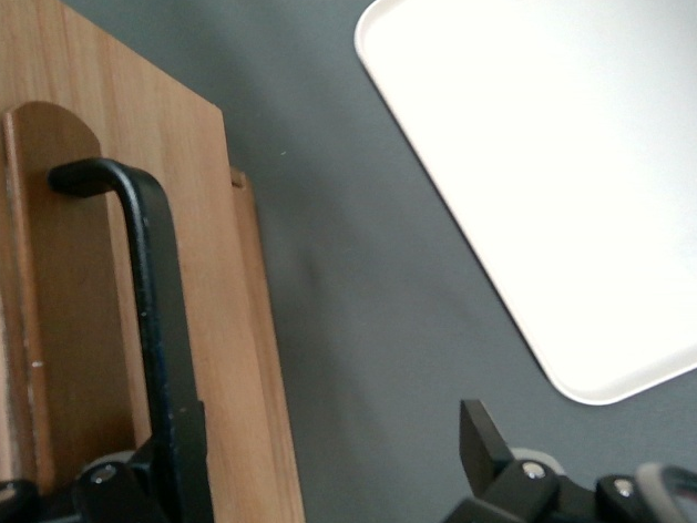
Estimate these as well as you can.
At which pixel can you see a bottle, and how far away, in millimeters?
not in view
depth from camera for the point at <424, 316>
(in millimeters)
378 millimeters
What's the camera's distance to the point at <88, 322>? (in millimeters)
145 millimeters
